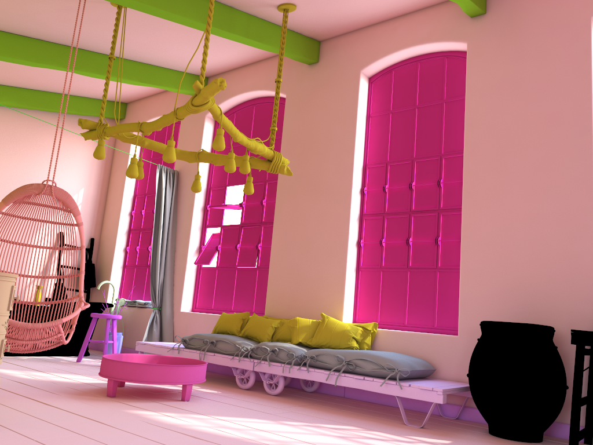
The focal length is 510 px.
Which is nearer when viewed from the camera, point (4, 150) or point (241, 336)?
point (241, 336)

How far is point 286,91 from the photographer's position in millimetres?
6543

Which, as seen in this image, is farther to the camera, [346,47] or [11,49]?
[346,47]

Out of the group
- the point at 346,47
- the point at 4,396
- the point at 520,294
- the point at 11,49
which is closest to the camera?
the point at 4,396

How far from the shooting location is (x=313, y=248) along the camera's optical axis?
5.80 metres

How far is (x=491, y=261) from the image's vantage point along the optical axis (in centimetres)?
457

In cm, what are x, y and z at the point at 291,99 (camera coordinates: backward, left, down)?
(-646, 6, -162)

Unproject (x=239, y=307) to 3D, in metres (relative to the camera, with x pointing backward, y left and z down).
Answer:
(-6.61, 0.73, 1.02)

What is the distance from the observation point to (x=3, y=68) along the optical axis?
6.50 meters

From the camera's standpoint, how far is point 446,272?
5029 mm

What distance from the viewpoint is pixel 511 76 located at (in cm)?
479

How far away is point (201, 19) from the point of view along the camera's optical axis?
4795 mm

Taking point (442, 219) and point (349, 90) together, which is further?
point (349, 90)

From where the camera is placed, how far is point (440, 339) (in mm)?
4717

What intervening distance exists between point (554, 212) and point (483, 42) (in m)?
1.85

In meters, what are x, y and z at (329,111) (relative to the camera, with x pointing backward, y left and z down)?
(-6.05, -0.39, -1.38)

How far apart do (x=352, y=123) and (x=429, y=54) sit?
1.10 m

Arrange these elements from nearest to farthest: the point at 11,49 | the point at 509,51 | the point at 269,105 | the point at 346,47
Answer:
the point at 509,51 < the point at 11,49 < the point at 346,47 < the point at 269,105

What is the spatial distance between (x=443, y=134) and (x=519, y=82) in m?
0.88

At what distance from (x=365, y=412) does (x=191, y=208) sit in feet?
13.1

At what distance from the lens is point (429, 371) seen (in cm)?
451

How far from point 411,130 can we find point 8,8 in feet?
13.6

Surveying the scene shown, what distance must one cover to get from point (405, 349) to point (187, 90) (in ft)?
15.4
